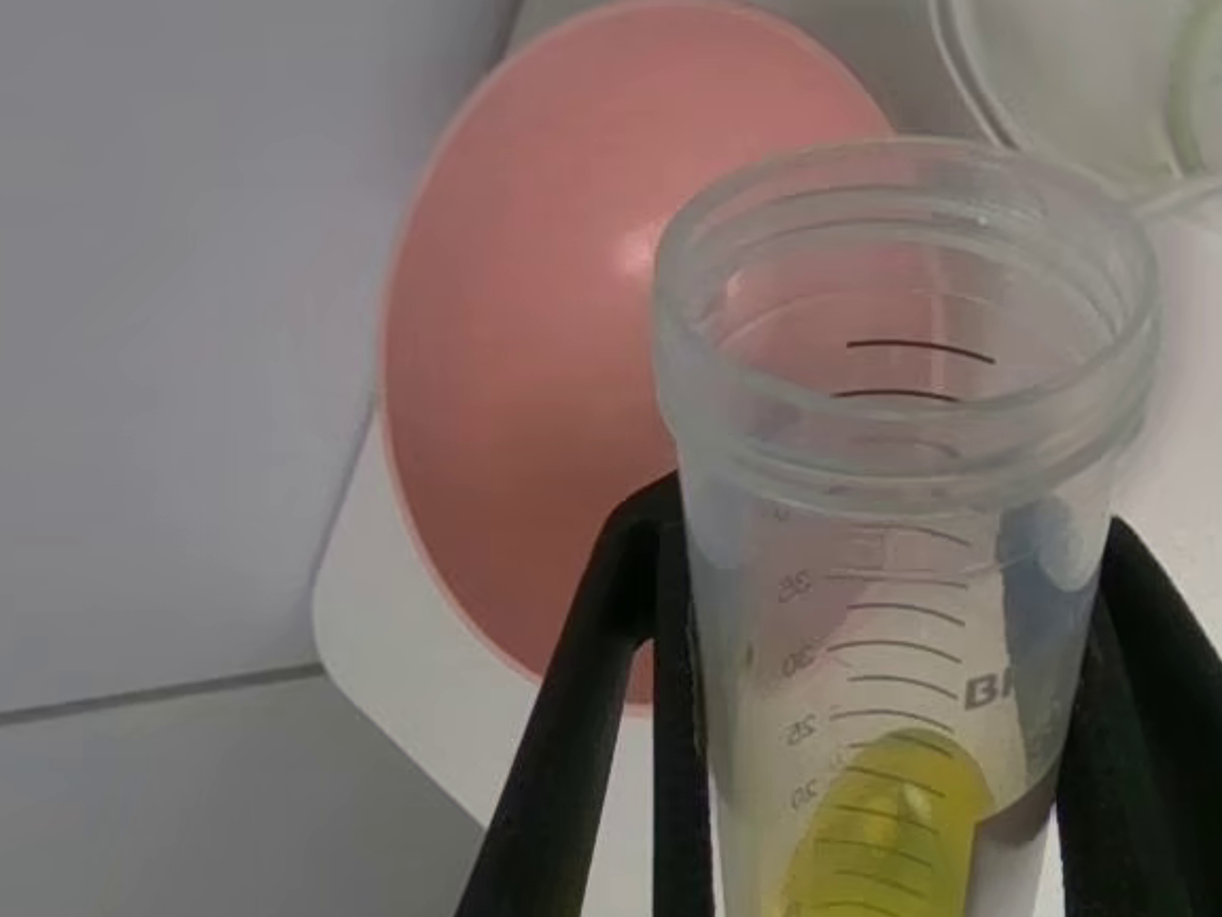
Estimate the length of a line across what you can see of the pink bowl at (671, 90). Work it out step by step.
Physical size ≈ 14.2 cm
Edge pixels: (413, 527), (747, 7)
Apparent size = √((747 − 413)² + (527 − 7)²) = 618 px
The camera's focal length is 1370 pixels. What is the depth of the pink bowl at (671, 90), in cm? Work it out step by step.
Depth = focal length × physical size / apparent size = 1370 × 14.2 / 618 = 31.5 cm
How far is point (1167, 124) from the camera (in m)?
0.299
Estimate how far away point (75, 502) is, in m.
0.374
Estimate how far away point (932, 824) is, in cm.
10.8
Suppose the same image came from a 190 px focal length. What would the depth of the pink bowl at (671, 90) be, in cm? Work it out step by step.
Depth = focal length × physical size / apparent size = 190 × 14.2 / 618 = 4.4 cm
